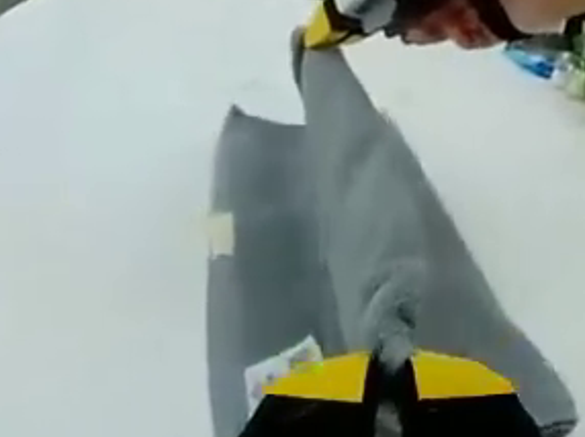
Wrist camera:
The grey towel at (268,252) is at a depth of twenty-nine centimetres.
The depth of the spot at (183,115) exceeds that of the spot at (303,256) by thirteen centimetres.
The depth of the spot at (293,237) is thirty centimetres.
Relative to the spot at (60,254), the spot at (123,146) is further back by eleven centimetres.
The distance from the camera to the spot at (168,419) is nineteen centimetres.
